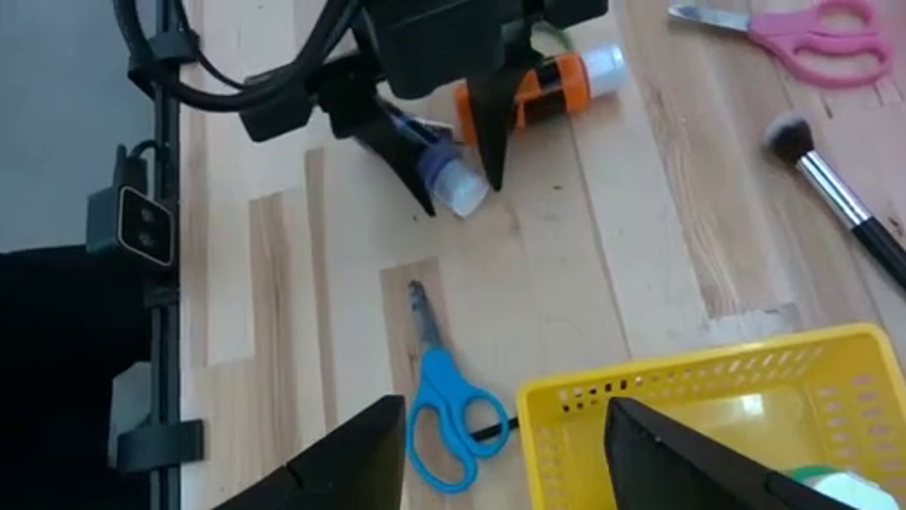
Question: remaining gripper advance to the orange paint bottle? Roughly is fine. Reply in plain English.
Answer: 26 centimeters.

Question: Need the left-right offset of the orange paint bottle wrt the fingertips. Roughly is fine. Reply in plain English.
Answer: For the orange paint bottle: 6 centimeters right.

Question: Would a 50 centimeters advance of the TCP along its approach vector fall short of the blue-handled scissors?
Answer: nope

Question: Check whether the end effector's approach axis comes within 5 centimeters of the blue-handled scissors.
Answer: nope

